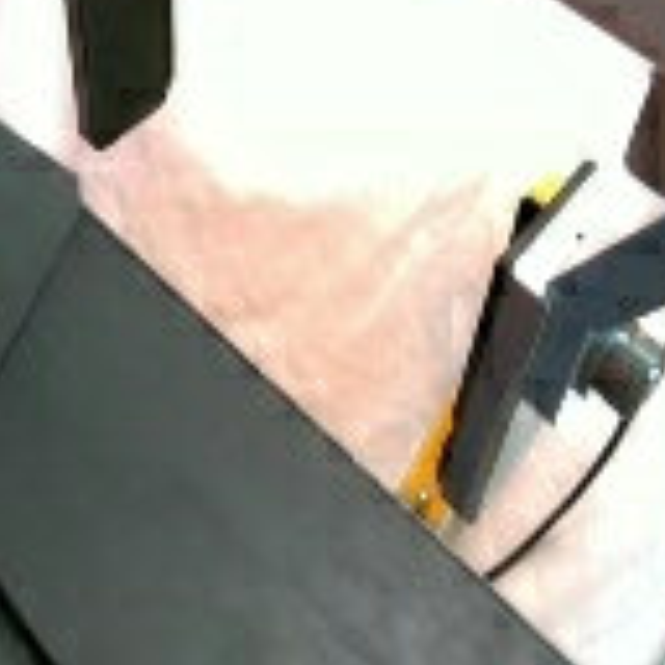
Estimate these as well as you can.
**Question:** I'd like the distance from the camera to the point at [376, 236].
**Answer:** About 61.9 centimetres.

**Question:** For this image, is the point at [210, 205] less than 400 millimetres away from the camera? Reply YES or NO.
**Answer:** NO.

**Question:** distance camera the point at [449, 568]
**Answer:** About 47.1 centimetres.

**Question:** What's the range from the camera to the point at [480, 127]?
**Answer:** About 60.7 centimetres.

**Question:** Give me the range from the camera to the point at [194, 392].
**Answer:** About 52.3 centimetres.

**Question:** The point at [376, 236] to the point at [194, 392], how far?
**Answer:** About 17.4 centimetres.

